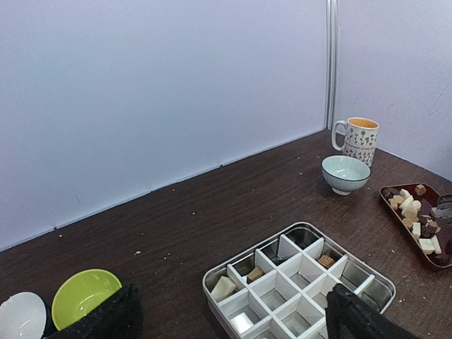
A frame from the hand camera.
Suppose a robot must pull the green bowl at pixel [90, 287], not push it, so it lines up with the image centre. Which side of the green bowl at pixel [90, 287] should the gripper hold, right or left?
right
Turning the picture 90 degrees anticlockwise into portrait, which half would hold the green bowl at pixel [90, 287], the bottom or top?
bottom
